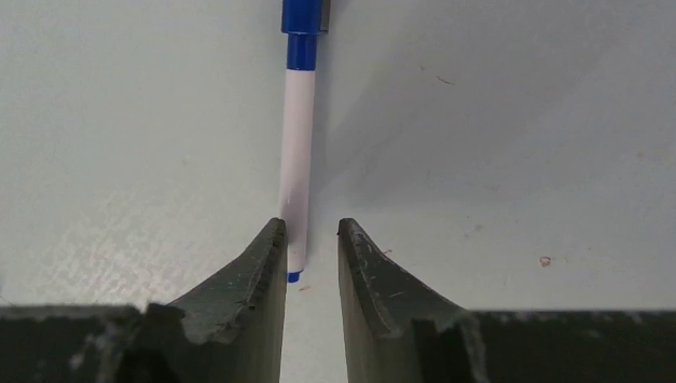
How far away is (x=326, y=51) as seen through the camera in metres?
0.144

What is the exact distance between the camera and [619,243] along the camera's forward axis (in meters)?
0.167

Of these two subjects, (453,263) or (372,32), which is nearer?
(372,32)

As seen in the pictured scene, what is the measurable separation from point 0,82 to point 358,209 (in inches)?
4.93

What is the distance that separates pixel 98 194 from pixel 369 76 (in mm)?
100

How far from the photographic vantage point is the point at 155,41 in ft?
0.464

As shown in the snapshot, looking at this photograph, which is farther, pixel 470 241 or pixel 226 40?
pixel 470 241

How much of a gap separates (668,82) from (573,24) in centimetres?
3.7

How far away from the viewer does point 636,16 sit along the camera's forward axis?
0.474ft

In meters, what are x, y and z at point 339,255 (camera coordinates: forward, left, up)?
(0.155, 0.000, -0.021)

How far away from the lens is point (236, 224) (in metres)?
0.160

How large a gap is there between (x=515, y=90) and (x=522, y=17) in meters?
0.022

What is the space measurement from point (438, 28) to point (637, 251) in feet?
0.346

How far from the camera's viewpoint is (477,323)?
0.037 meters

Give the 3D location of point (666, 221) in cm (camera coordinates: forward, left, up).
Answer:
(16.5, -11.3, -1.0)

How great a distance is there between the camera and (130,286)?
0.166 meters

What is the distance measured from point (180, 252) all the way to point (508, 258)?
11.6cm

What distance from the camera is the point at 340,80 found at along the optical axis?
147 mm

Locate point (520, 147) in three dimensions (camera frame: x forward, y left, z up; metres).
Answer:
(0.155, -0.060, 0.015)

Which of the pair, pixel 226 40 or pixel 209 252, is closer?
pixel 226 40

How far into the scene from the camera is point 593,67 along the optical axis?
0.488 feet
